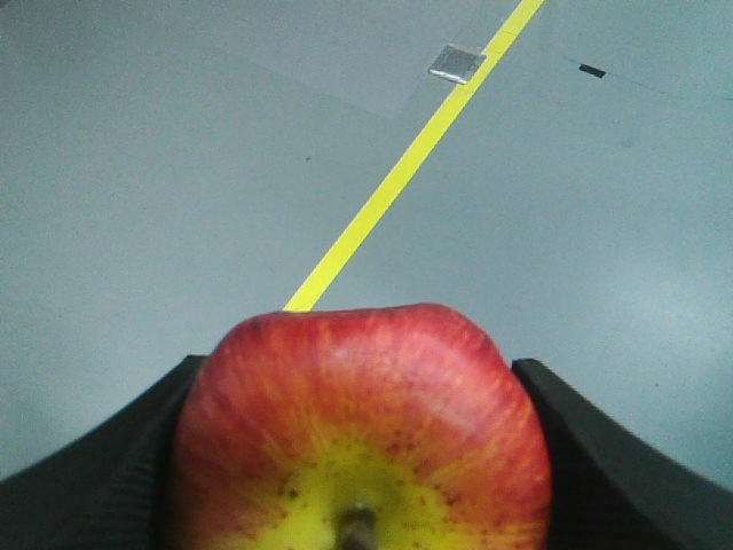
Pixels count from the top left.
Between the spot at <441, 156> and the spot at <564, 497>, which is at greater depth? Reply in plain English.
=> The spot at <441, 156> is the farther one.
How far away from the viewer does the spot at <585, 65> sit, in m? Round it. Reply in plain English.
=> Approximately 1.5 meters.
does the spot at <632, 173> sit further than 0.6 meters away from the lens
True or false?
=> true
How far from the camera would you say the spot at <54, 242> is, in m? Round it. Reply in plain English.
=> It's 1.5 meters away.
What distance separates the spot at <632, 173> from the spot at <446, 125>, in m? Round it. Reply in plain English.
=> approx 0.5 meters
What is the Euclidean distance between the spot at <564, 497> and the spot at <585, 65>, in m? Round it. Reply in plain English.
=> Somewhere around 1.6 meters.
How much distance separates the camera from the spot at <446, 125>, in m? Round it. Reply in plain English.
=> Roughly 1.5 meters.
